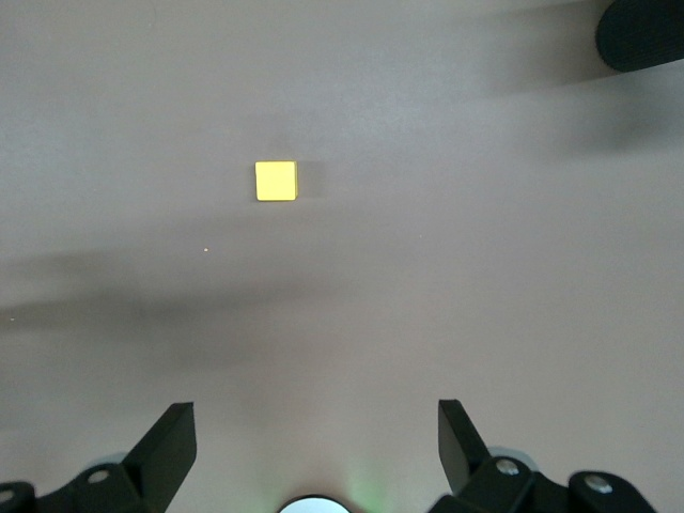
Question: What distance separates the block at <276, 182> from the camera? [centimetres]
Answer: 52.6

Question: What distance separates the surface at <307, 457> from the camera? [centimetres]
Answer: 68.9

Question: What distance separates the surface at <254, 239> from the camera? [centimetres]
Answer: 59.8

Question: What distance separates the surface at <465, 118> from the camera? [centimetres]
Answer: 56.5

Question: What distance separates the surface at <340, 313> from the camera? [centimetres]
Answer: 62.8

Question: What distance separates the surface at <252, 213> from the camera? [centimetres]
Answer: 58.8

